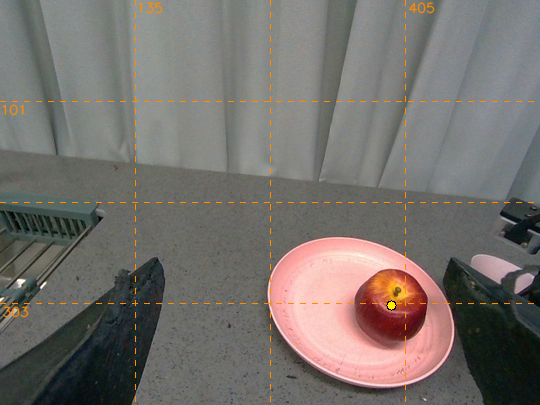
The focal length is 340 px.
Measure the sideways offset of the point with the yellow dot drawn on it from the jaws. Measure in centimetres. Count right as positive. +12.2
